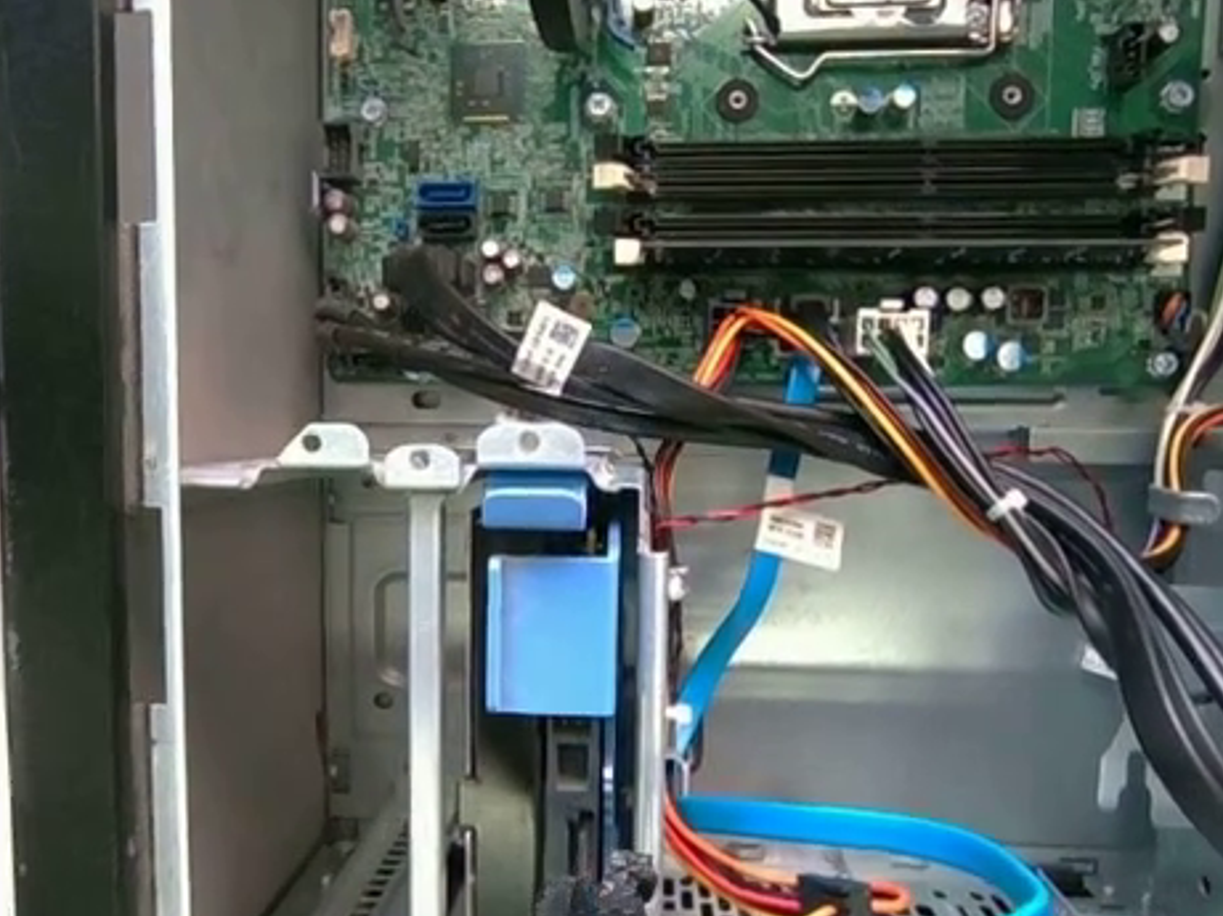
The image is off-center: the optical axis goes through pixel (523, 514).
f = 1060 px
Relative to the camera, what is the 3D location of the blue latch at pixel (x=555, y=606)? Give three values in centimetres along the axes x right, y up, z backward. [0.5, -1.5, -17.2]
